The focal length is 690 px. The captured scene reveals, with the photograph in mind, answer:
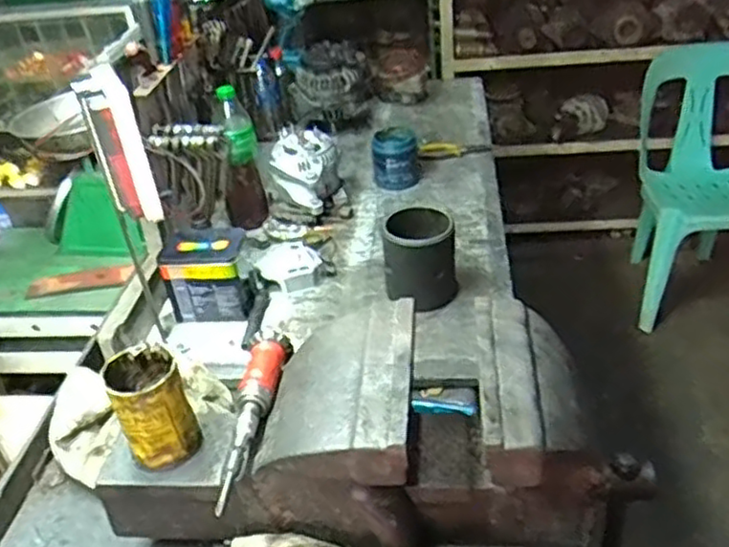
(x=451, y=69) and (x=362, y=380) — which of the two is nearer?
(x=362, y=380)

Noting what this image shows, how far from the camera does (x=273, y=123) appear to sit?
1.60m

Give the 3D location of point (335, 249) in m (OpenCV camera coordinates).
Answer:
(-0.053, -0.044, 1.257)

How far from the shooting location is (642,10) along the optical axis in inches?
89.81

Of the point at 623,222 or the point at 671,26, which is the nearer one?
the point at 671,26

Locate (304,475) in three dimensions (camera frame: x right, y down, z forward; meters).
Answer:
(-0.055, 0.185, 0.632)

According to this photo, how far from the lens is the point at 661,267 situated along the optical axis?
91.67 inches

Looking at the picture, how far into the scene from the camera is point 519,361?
0.64 metres

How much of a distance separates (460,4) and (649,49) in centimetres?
65.4

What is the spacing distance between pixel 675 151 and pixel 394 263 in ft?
5.98

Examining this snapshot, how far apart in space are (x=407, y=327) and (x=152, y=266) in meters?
0.52

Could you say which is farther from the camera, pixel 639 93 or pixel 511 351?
pixel 639 93

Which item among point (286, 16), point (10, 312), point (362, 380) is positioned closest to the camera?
point (362, 380)

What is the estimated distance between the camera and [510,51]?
233.8cm

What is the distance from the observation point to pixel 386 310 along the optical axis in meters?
0.72

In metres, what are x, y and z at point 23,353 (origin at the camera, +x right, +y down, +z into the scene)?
(-0.706, 0.165, 1.430)

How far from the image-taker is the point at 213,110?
1.31 meters

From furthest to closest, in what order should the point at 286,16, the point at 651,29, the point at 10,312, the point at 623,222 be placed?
the point at 623,222 > the point at 651,29 > the point at 286,16 > the point at 10,312

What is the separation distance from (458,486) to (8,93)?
53.48 inches

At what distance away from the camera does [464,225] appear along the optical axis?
1317mm

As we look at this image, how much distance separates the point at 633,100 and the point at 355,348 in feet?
6.87

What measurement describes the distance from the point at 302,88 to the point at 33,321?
75.2 centimetres

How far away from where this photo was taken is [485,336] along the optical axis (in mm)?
671
